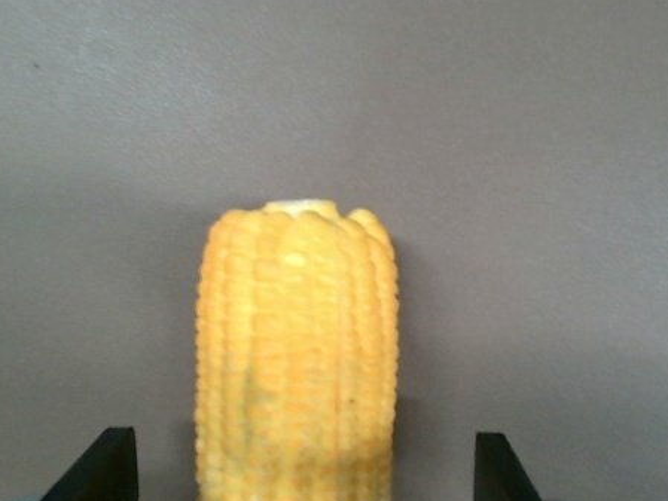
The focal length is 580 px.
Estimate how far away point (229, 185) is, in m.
0.175
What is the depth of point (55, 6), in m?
0.176
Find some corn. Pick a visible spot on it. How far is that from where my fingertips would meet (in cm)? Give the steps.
Where the fingertips would meet: pixel (311, 445), depth ≈ 16.4 cm
Corn: pixel (296, 306), depth ≈ 13.0 cm
Ahead = object depth − fingertip depth = 13.0 − 16.4 = -3.4 cm
Right of the fingertips ≈ -0.1 cm
Down from the fingertips ≈ -4.4 cm
Distance = √(ahead² + right² + down²) = √((-3.4)² + (-0.1)² + (-4.4)²) = 5.6 cm
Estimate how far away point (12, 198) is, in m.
0.177
